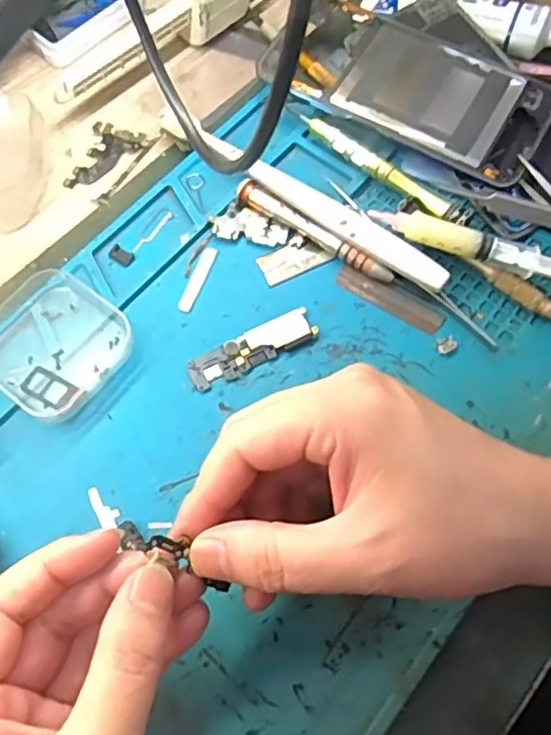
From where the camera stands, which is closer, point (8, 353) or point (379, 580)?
point (379, 580)

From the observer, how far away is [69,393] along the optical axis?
292 millimetres

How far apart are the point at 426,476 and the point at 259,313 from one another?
0.146 meters

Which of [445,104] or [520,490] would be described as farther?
[445,104]

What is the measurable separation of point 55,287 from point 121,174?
8.4cm

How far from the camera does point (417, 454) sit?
7.69 inches

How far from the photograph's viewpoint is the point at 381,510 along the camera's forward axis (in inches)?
7.72

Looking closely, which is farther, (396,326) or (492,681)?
(396,326)

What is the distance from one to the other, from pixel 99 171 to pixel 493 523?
0.281 meters

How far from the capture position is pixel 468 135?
1.114 ft

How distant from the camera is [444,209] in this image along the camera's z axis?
0.325 m

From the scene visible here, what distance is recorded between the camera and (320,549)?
199 mm

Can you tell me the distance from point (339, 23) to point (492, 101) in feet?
0.390

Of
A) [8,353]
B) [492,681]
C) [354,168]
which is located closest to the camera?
[492,681]

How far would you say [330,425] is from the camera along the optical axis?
0.659 feet

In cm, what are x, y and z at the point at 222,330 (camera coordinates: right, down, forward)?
(-2.7, -1.9, 31.2)

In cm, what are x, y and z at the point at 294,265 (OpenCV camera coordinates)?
(1.0, -5.4, 32.5)

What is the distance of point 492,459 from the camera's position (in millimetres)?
202

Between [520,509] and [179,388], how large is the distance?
16.1 centimetres

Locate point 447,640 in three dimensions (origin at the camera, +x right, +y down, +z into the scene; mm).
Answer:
(68, 109, 259)

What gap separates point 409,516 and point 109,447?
150mm

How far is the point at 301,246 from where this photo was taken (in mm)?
328

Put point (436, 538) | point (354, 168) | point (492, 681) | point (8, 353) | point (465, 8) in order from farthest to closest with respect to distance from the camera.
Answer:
1. point (465, 8)
2. point (354, 168)
3. point (8, 353)
4. point (492, 681)
5. point (436, 538)
